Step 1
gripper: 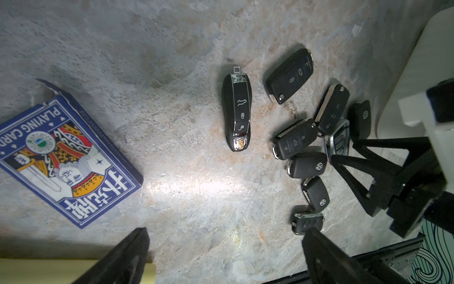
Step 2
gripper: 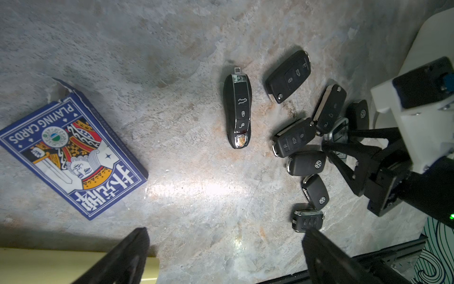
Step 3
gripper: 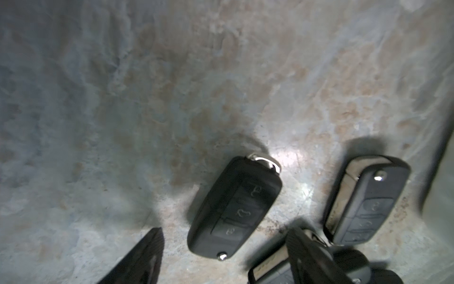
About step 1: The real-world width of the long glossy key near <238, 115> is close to 2.8 cm.
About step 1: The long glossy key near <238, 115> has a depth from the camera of 16.2 cm.
